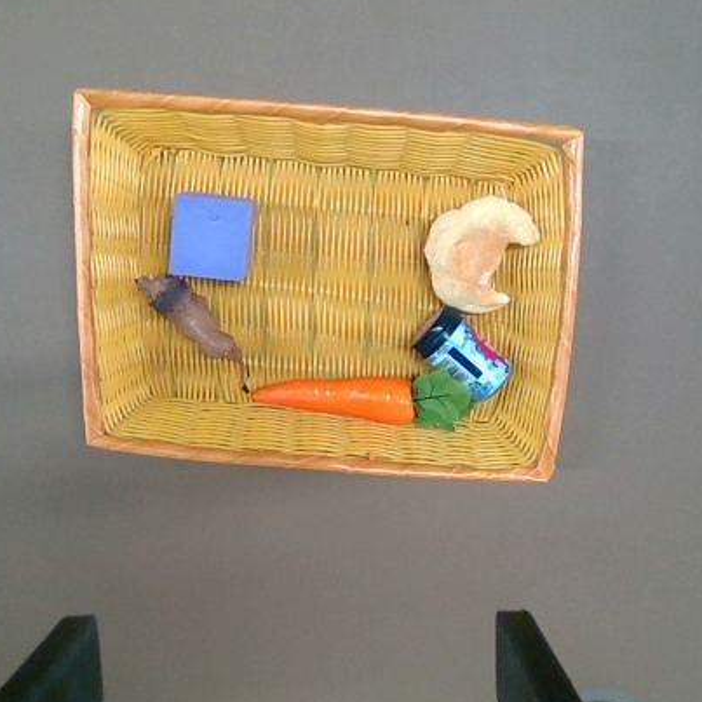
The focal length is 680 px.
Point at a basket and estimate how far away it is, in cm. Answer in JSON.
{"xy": [351, 183], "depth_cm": 57.7}
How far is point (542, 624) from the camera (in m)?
0.647
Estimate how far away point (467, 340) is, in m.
0.564
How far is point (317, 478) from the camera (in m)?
0.623
